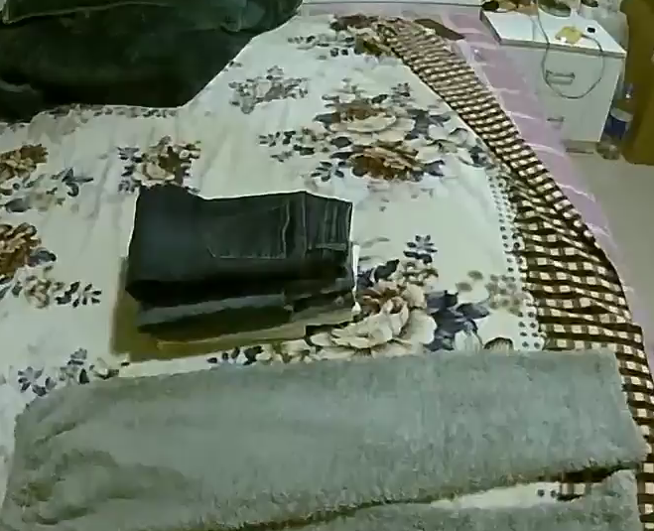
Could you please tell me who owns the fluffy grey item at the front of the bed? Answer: I'm sorry, but the photo can't show who owns it.
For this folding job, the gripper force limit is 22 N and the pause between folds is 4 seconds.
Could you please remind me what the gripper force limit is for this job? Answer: The gripper force limit is 22 N.
Quick sanity check: the point at (462,435) more than 100 cm out from the camera? Answer: nope
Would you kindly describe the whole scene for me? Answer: The photo shows a bed with a floral-patterned cover and a checked border, with folded dark clothing stacked near the middle. A fluffy grey fabric item lies across the front, and a dark green item rests at the upper left. Beyond the bed, a small white cabinet with a few items on top stands on a pale floor.
Guess how far the nightstand located at (557,62) is from the lens. Answer: 193.0 cm
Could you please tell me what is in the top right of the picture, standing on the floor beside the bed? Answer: A white nightstand
Find the depth of the point at (42,318). Answer: 98.4 cm
